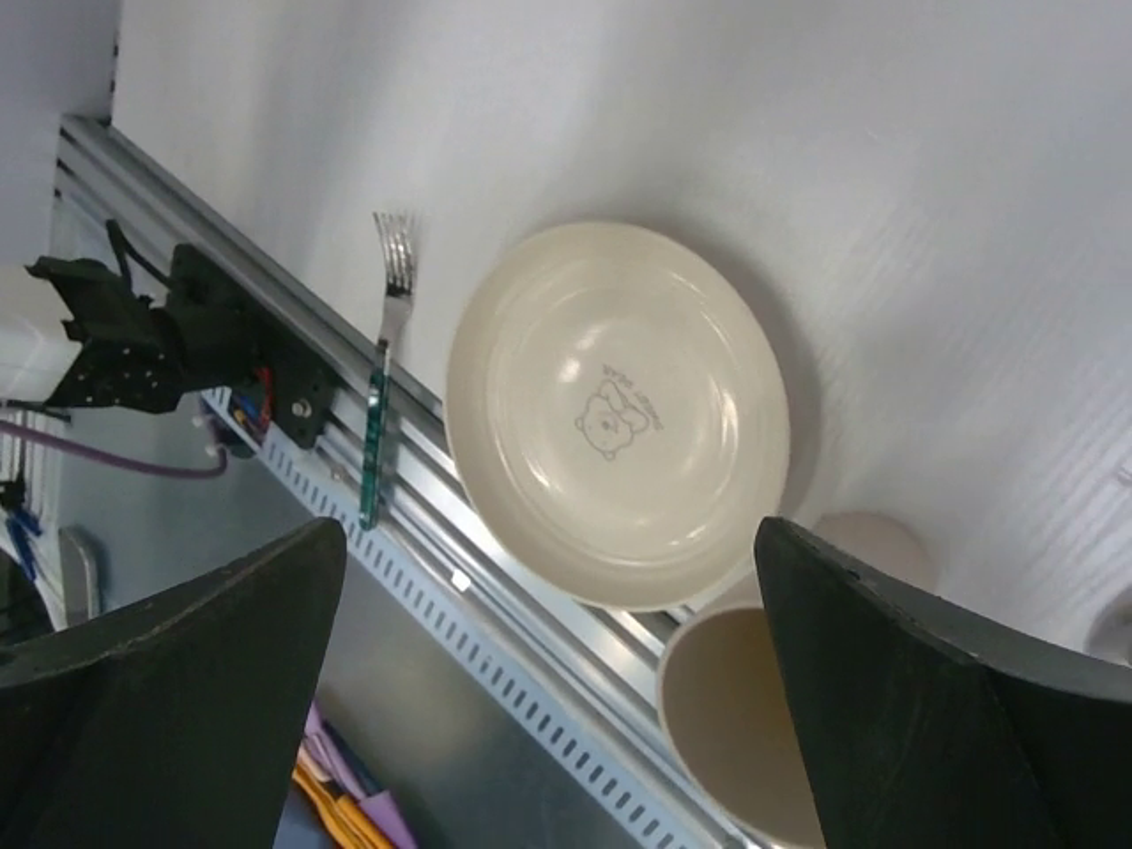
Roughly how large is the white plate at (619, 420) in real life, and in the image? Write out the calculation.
Real size ~ 19.6 cm
Opposite edges: (617, 223), (617, 605)
Apparent size = 605 - 223 = 382 px
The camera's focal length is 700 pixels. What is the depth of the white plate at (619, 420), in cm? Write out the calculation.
Distance from the camera = focal length * real size / apparent size = 700 * 19.6 / 382 = 35.9 cm
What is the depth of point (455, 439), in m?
0.406
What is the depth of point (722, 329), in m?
0.328
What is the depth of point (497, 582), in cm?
44.5
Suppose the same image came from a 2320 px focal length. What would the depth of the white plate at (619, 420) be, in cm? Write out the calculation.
Distance from the camera = focal length * real size / apparent size = 2320 * 19.6 / 382 = 119.0 cm
